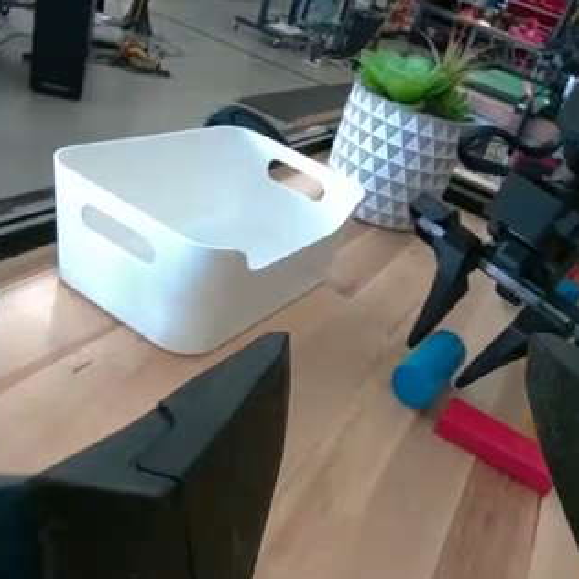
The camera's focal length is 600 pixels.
between the blue cylinder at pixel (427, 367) and the white bin at pixel (196, 246), the smaller one irl is the blue cylinder.
In this picture, the blue cylinder is positioned, with respect to the white bin at pixel (196, 246), to the right.
The vertical direction in the picture that takes the blue cylinder to the white bin at pixel (196, 246) is up.
